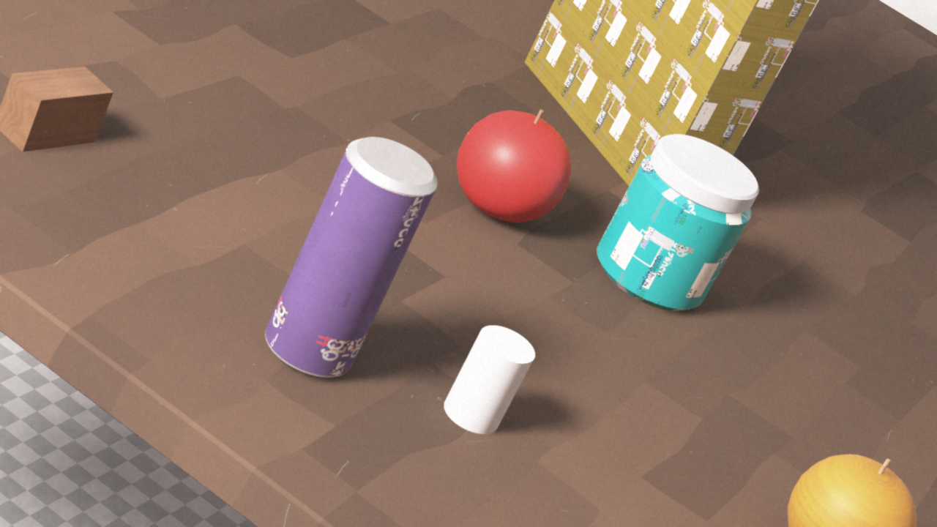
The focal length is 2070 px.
The block near (x=53, y=108) to the jar near (x=678, y=222), how far?
Options: 0.41 metres | 1.35 metres | 0.91 metres | 0.61 metres
0.41 metres
Could you estimate how far the jar near (x=678, y=222) is from the camera?
Options: 0.85 metres | 2.19 metres | 0.53 metres | 1.37 metres
1.37 metres
I want to know how far the cylinder near (x=489, y=379) is from the camera.
Options: 0.78 metres | 0.52 metres | 1.16 metres
1.16 metres
For this image, determine the depth of the can near (x=351, y=257).
Options: 0.27 metres | 0.13 metres | 0.54 metres | 1.12 metres
1.12 metres
what depth is the surface at (x=493, y=108) at
Options: 0.31 metres | 0.53 metres | 0.91 metres | 1.56 metres
1.56 metres
What's the depth of the block near (x=53, y=108) in this frame?
Options: 2.12 metres | 3.67 metres | 1.23 metres
1.23 metres
